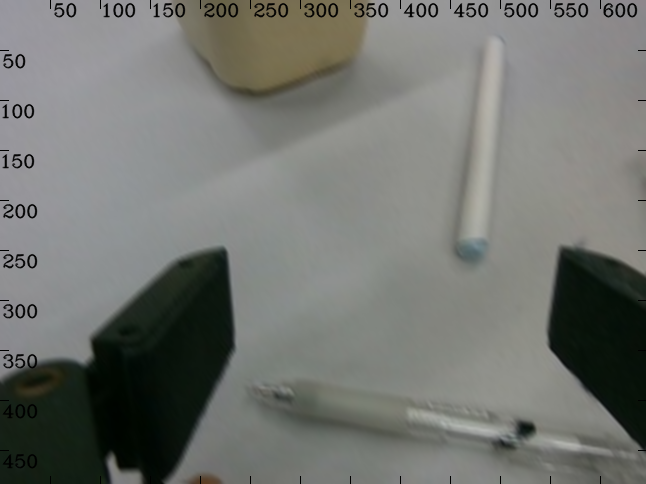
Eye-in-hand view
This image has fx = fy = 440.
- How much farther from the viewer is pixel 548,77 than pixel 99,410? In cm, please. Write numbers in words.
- eighteen centimetres
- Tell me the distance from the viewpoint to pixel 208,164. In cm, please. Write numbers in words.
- twenty-one centimetres
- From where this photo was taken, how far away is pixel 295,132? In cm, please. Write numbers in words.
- twenty-two centimetres
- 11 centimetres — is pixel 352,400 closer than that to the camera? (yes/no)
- no
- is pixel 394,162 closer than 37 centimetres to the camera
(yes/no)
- yes
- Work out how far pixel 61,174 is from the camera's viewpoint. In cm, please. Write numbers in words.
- twenty centimetres
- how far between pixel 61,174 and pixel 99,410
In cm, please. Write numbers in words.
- seventeen centimetres
